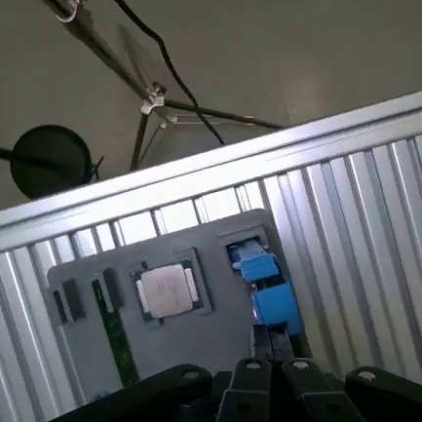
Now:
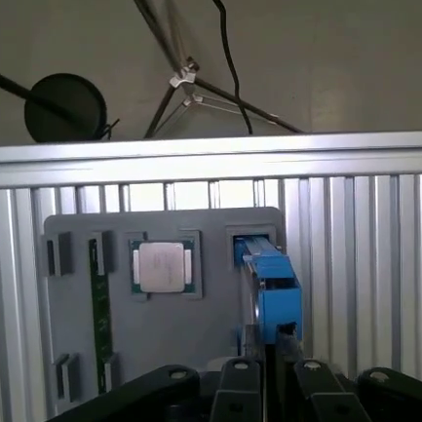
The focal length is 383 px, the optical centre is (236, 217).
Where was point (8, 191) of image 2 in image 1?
[6, 254]
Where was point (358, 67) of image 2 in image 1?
[320, 51]
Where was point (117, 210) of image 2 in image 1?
[113, 246]
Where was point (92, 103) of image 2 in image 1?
[73, 148]
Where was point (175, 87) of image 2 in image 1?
[148, 113]
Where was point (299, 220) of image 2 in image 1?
[287, 215]
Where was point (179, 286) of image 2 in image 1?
[187, 304]
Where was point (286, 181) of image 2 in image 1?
[265, 181]
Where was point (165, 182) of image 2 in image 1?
[151, 210]
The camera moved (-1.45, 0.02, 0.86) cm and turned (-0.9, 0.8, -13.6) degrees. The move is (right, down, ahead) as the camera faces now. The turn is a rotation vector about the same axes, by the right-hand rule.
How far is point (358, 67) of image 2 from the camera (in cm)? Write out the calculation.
Match in image 1: (320, 51)
Lens distortion: small
Corrected for the turn = (320, 51) rotated by (0.9, -0.8, 13.6) degrees = (352, 68)
Shift in x = 352 − 358 = -6 px, too small to triangulate
Depth by eye ≈ 112.5 cm
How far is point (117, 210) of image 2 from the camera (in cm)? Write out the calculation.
Match in image 1: (113, 246)
Lens distortion: small
Corrected for the turn = (113, 246) rotated by (0.9, -0.8, 13.6) degrees = (104, 210)
Shift in x = 104 − 117 = -13 px
Pixels from centre = 104 − 236 = -132 px
Depth = (focal length × move right − pixels from centre × move ahead) ÷ shift = (383 × (-1.45) − (-132) × 0.86) ÷ (-13) = (-555.35 − (-113.52)) ÷ (-13) = -441.83 ÷ (-13) = 34.0 cm
